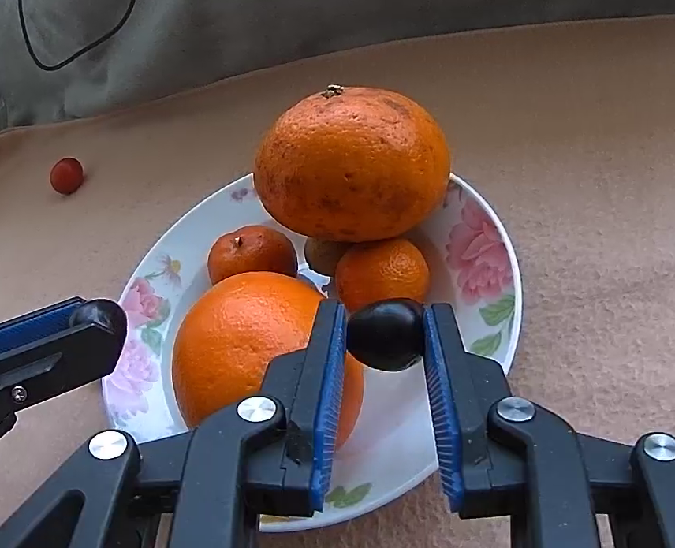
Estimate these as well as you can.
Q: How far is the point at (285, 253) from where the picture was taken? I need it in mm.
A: 214
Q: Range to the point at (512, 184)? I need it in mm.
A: 223
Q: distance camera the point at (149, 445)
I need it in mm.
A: 80
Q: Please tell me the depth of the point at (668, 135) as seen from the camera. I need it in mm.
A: 201
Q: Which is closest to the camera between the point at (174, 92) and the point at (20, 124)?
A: point at (174, 92)
